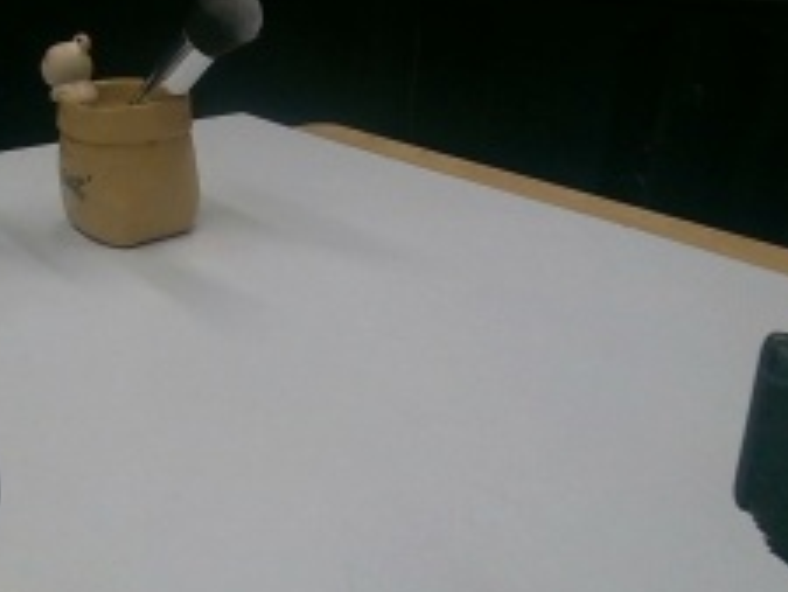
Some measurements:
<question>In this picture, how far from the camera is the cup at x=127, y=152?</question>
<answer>Somewhere near 39.6 cm.</answer>
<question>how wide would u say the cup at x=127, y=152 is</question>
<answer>It's about 7.3 cm across.</answer>
